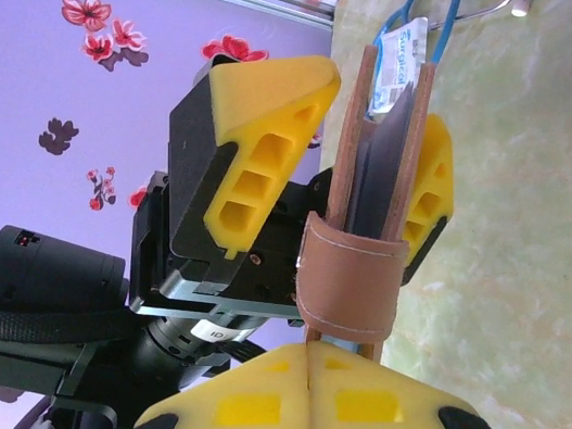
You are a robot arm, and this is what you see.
**How much distance separates the camera from the spot at pixel x=379, y=13?**
about 0.552 metres

**What's the camera depth reading for the spot at pixel x=337, y=390?**
about 0.071 metres

**Along the viewing direction, how far away is the spot at pixel x=458, y=81?**
about 0.391 metres

**Compute the depth of the card holder at x=353, y=281 in camera coordinates.**
about 0.085 metres

